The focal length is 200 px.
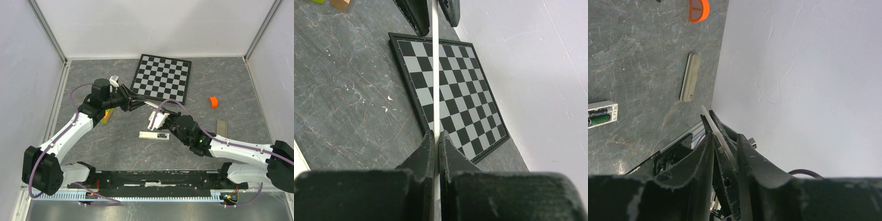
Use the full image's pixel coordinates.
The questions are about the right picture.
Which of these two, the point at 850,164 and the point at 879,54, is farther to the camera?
the point at 850,164

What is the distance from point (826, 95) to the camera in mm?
728

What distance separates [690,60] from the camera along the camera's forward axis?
52.2 centimetres

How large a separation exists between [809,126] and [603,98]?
0.69m

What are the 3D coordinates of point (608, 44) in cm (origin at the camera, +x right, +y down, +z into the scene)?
(-18.9, -9.8, 28.8)

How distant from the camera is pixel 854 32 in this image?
65.4 cm

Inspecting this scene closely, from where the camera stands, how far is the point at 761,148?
2.799ft

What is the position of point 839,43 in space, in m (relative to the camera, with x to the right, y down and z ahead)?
(0.348, -0.225, 0.674)

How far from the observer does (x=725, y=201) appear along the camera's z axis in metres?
0.24

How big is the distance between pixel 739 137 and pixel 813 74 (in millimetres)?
668

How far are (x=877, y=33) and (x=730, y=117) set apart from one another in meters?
0.58

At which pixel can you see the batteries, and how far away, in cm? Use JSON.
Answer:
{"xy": [598, 118], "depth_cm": 28.1}

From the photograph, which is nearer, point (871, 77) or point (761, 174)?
point (761, 174)

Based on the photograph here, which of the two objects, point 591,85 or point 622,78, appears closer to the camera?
point 591,85

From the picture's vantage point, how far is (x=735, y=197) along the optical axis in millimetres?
220

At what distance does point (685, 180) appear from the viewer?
6.6cm

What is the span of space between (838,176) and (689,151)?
1.977 ft

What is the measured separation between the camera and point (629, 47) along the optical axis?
327 millimetres
